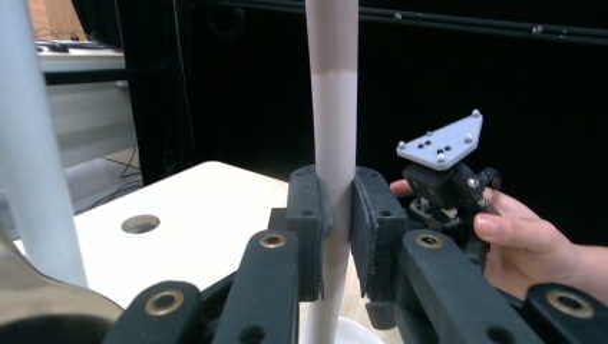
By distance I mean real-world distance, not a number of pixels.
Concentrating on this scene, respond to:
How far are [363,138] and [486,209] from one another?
99.8 centimetres

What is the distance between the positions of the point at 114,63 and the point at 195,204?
4.165 ft

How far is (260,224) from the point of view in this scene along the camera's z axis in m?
0.472

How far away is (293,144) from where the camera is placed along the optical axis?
135.8cm

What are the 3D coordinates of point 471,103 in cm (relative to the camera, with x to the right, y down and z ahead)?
(55.7, -22.9, 103.6)

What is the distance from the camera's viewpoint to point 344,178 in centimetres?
9.6

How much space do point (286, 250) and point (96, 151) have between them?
1.767m

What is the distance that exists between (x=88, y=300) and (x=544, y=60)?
120.7 centimetres

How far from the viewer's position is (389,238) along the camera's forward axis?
7.8cm

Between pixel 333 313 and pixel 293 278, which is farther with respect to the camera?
pixel 333 313

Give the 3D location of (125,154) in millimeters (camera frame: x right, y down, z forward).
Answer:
(-1085, -110, 1873)

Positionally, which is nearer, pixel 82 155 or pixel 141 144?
pixel 141 144

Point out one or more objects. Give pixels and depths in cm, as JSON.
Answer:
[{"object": "handle", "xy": [337, 108], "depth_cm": 8.7}]

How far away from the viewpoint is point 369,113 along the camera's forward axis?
46.39 inches

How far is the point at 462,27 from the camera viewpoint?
3.203ft

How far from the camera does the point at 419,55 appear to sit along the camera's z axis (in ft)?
3.443

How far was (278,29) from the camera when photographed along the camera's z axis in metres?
1.220

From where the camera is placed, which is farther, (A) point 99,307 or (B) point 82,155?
(B) point 82,155
